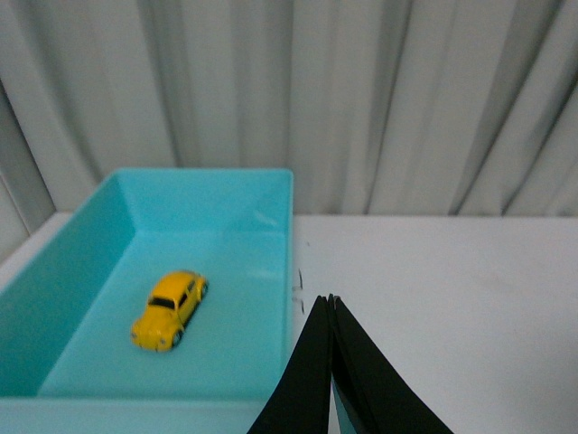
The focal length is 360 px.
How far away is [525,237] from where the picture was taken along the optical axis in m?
0.547

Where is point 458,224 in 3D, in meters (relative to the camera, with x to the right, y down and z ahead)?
(0.270, 0.004, 0.571)

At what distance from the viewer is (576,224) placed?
575 millimetres

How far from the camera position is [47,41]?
17.09 inches

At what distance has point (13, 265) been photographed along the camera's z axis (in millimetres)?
485

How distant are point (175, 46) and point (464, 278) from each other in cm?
47.4

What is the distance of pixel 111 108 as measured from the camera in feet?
1.592

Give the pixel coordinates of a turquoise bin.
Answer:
(218, 195)

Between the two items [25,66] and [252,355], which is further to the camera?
[25,66]

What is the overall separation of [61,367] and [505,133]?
598mm

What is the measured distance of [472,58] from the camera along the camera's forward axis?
424mm

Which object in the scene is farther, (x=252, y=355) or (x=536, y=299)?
(x=536, y=299)

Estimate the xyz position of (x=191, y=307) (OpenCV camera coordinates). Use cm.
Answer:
(-10.7, 9.4, 39.7)

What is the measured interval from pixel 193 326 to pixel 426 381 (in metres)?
0.247

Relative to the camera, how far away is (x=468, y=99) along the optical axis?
1.496 feet

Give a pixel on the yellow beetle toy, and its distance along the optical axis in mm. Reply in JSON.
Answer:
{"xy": [169, 308], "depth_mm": 369}

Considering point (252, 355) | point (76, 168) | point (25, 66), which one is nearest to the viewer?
point (252, 355)

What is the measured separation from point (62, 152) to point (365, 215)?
46.6 cm

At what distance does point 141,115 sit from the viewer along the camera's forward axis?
0.480m
